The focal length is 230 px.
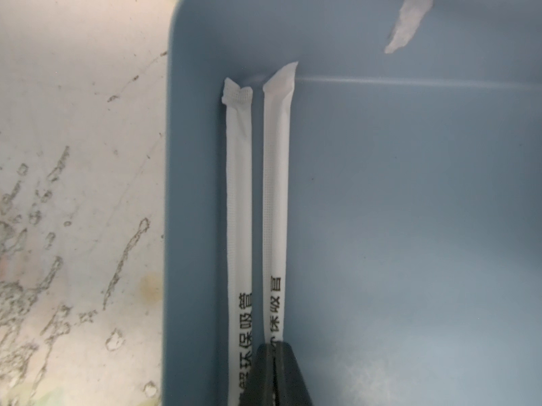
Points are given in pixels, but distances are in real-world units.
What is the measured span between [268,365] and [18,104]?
14.5 cm

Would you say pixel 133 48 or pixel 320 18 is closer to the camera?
pixel 320 18

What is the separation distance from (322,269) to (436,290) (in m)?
0.051

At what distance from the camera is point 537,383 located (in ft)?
0.307

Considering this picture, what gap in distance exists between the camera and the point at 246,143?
97 millimetres

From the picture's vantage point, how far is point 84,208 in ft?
0.328

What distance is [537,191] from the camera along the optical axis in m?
0.100

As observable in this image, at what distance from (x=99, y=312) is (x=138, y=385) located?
3.4 cm

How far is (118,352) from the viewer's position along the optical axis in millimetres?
95

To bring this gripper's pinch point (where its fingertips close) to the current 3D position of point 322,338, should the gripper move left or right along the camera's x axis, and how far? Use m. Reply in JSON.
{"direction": "right", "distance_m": 0.021}

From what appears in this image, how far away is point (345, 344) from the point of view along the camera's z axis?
93 mm

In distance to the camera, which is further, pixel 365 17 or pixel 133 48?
pixel 133 48

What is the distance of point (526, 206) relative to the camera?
0.327 ft

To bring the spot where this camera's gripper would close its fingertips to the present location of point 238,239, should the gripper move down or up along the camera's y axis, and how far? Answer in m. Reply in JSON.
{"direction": "up", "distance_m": 0.042}

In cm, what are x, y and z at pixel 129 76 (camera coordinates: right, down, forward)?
(-6.2, -5.2, 10.5)

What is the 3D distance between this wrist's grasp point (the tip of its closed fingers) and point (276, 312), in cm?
1.3

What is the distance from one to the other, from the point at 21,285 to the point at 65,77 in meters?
0.086

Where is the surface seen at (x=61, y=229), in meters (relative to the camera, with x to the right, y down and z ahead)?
(-0.090, 0.011, 0.099)

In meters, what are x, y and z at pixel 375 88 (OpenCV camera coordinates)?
(0.045, -0.046, 0.101)

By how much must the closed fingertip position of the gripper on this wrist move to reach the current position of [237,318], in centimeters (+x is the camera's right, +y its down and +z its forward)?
(-1.5, -1.0, 0.1)

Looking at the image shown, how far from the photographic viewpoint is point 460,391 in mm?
93

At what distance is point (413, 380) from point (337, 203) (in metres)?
0.078

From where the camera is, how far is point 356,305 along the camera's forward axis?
0.094 metres
